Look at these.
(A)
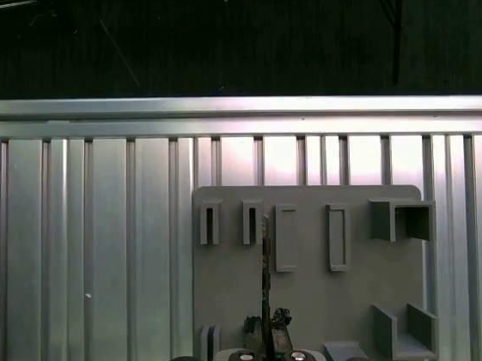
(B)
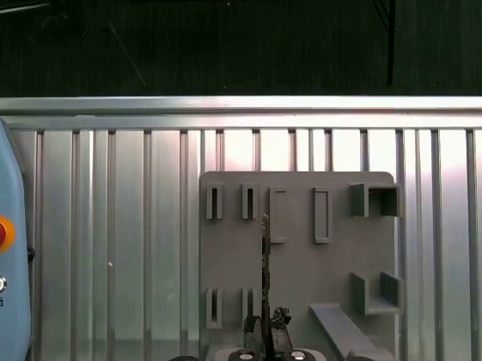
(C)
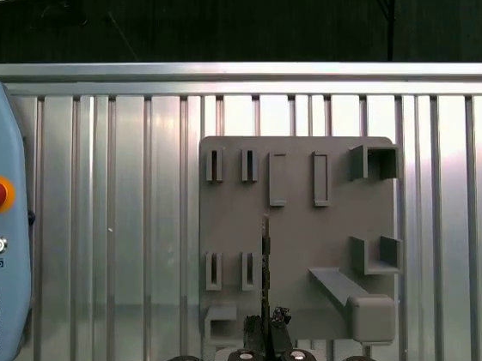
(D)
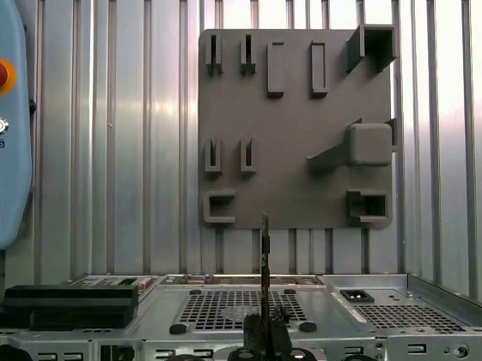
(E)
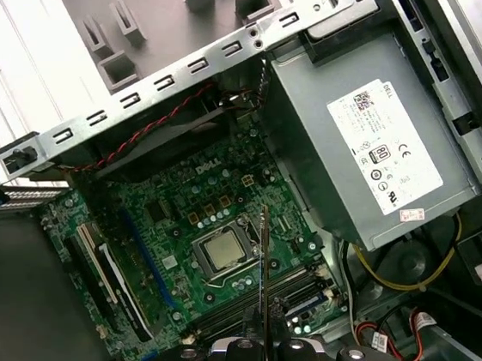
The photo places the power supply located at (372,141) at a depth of 8.3 inches.
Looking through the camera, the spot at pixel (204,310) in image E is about 13.7 inches away.
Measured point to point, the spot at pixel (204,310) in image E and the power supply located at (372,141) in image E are 9.5 inches apart.
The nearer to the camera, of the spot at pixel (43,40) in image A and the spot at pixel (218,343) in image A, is the spot at pixel (218,343) in image A.
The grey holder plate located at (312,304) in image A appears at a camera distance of 11.9 inches.
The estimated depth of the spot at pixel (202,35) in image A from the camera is 44.1 inches.
